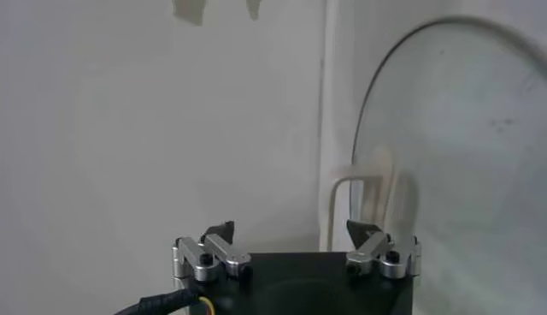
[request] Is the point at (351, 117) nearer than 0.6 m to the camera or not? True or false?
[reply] true
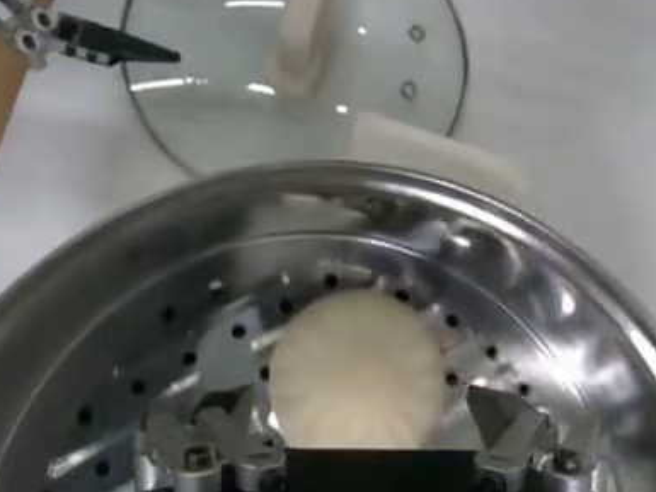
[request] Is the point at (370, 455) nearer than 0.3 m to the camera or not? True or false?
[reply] true
